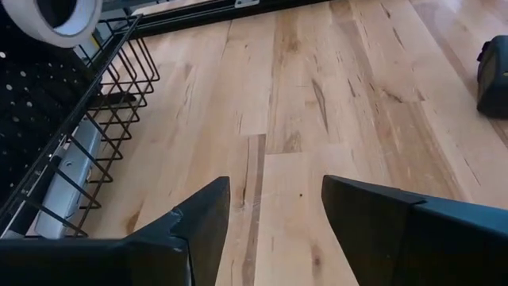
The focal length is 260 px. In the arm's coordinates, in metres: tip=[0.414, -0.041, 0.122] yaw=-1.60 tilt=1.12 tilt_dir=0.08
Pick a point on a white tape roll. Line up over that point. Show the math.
White tape roll: at (66, 36)
Spot straight below the gripper: (304, 278)
Gap right in the picture ≈ -0.190 m
Gap up in the picture ≈ 0.182 m
Picture right, in the arm's axes = (cos(yaw), sin(yaw)) = (cos(-1.60), sin(-1.60)) = (-0.029, -1.000)
Picture up, in the arm's axes = (-sin(yaw), cos(yaw)) = (1.000, -0.029)
Move = gap right × picture right + gap up × picture up = -0.190 × (-0.029, -1.000) + 0.182 × (1.000, -0.029) = (0.188, 0.185) m
Goal = tip + move = (0.414, -0.041) + (0.188, 0.185) = (0.602, 0.144) m
Distance to move = √(0.188² + 0.185²) = 0.264 m
Lined up already (within 0.02 m)? 0.264 ≥ 0.02, so no
